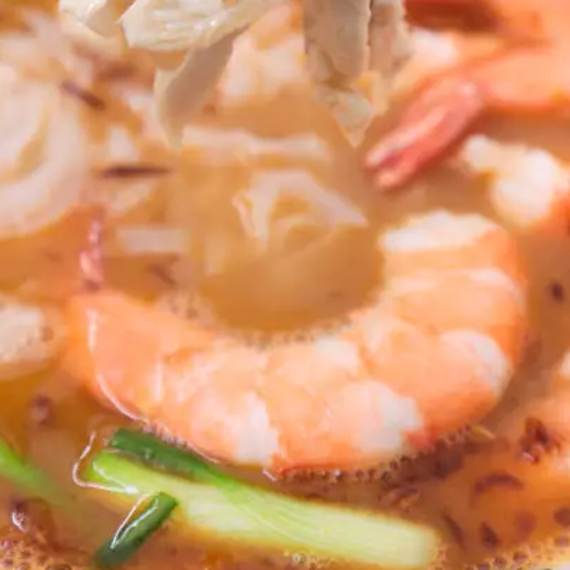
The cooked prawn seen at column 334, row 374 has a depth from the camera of 287 mm.
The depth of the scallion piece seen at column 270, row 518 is 280 mm.
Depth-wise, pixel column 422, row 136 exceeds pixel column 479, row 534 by 64 mm.
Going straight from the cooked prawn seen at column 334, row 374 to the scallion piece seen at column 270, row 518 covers 25 mm.
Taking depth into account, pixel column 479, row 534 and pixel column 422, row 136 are 91 mm apart.
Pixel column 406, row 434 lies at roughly 286 mm from the camera.
